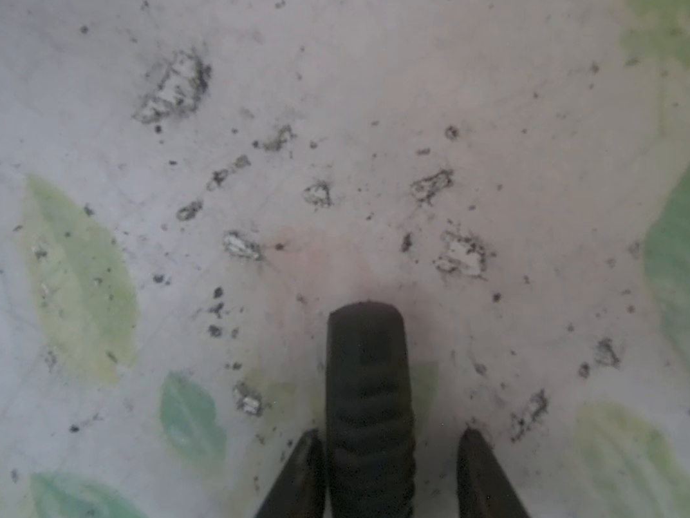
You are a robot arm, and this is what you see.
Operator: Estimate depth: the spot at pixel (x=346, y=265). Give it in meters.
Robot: I'd say 0.095 m.
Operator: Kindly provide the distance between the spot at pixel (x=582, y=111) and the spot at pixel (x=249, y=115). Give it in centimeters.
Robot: roughly 7.0 cm
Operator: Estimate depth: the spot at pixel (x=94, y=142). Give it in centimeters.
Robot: About 9.7 cm.
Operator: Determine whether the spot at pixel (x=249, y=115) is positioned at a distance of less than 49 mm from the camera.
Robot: No.
